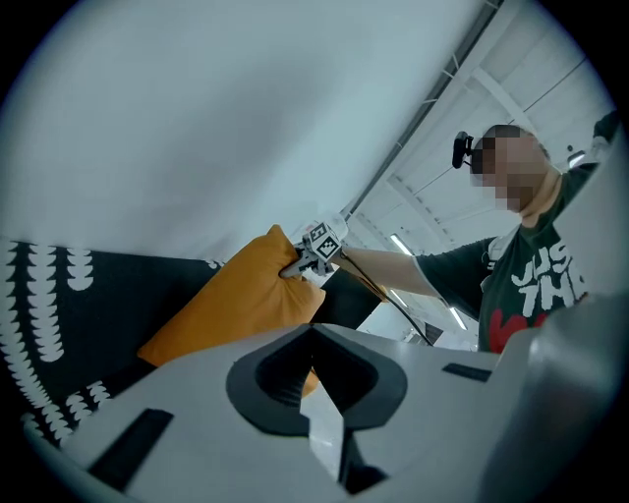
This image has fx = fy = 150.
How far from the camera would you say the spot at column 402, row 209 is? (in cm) ~248.5 centimeters.
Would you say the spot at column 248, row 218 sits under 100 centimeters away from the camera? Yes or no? Yes.
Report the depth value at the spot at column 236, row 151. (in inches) ~10.2 inches.
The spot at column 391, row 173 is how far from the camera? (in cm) ~185.7 centimeters.
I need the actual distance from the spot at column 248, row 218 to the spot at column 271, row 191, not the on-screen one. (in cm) ~12.7 centimeters.
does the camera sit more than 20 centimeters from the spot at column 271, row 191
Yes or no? Yes.
